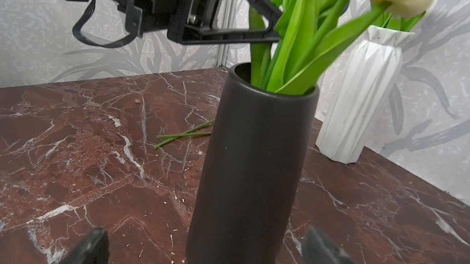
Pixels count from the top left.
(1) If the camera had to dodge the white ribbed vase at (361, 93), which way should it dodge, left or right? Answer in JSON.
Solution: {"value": "left"}
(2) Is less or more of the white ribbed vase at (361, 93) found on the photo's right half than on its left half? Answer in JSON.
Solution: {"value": "more"}
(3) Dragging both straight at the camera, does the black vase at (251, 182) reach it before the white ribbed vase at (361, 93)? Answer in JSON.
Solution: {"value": "yes"}
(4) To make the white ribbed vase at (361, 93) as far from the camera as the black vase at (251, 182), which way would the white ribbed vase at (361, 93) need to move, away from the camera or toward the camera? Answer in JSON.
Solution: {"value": "toward the camera"}
